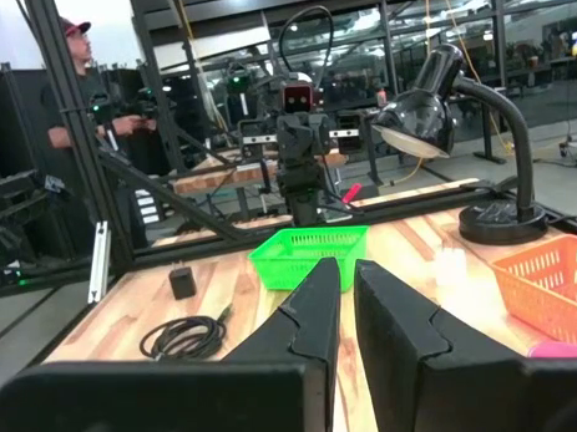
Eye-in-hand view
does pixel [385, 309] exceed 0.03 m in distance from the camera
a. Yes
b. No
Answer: a. Yes
